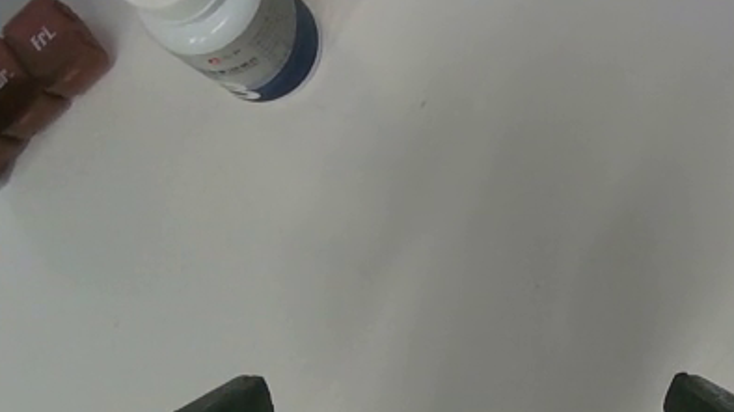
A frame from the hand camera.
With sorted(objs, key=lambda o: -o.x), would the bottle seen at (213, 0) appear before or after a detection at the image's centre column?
after
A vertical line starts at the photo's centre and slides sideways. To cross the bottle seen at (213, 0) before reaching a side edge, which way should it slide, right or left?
left
